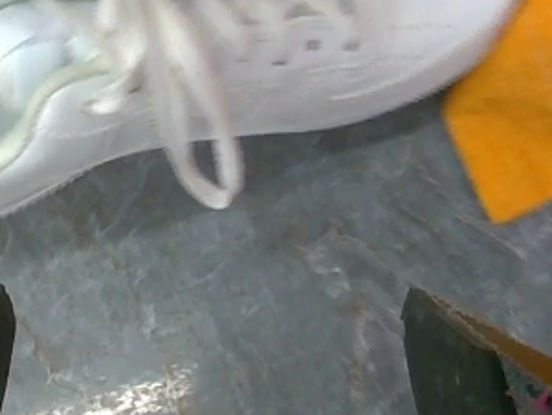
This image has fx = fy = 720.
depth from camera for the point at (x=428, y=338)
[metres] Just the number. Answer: 0.137
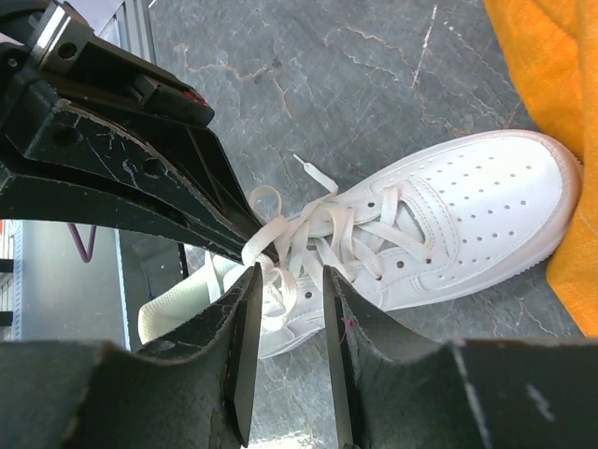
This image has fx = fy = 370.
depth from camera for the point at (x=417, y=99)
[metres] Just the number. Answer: 0.277
